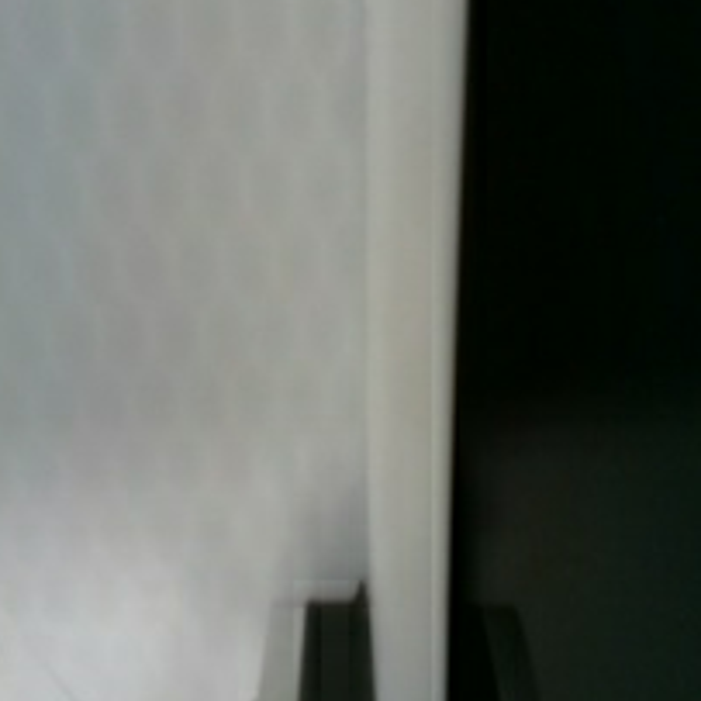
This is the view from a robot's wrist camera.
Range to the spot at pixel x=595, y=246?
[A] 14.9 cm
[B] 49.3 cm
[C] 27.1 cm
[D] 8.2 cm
[D] 8.2 cm
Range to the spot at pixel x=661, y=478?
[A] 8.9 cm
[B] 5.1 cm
[A] 8.9 cm
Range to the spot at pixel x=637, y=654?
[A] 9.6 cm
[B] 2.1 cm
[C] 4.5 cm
[A] 9.6 cm
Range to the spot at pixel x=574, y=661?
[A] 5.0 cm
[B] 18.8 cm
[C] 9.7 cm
[C] 9.7 cm
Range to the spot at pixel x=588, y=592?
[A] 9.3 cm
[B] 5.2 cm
[A] 9.3 cm
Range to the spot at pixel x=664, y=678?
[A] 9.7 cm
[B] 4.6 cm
[A] 9.7 cm
